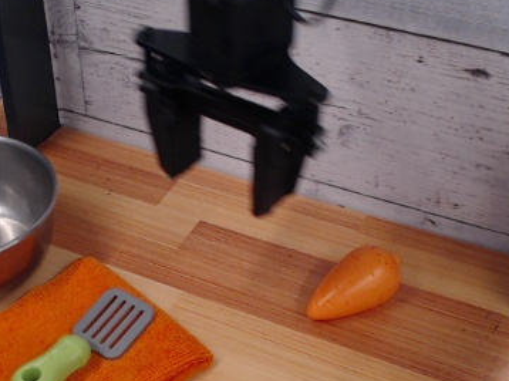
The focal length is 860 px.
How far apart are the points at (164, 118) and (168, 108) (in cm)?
0.5
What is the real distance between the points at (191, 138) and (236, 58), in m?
0.075
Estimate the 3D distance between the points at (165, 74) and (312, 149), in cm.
8.3
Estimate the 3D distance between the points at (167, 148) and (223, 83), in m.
0.058
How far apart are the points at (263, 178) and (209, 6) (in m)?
0.079
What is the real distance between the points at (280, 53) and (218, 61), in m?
0.034
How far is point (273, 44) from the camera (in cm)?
38.6
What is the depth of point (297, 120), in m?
0.378
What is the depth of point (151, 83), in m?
0.408
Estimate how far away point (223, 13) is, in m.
0.358
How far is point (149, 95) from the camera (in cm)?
41.2
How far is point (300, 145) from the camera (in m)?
0.380
